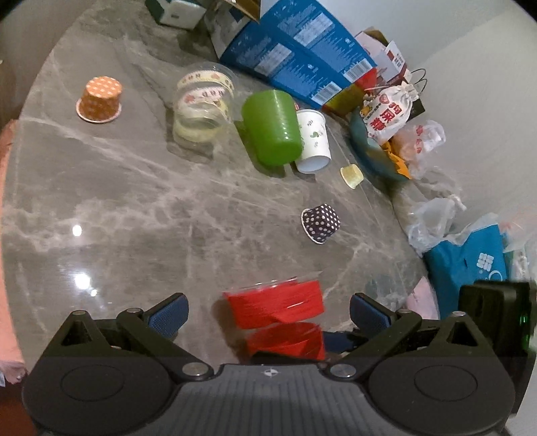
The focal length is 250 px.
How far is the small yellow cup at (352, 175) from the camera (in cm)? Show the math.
Physical size ~ 4.1 cm
Edge pixels: (346, 166), (358, 184)
Size in pixels = sqrt((358 - 346)**2 + (184 - 166)**2) = 22 px
Distance from the camera = focal length * physical size / size in pixels = 250 * 4.1 / 22 = 46.6 cm
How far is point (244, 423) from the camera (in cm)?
4.1
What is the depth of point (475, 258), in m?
0.531
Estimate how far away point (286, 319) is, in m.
0.154
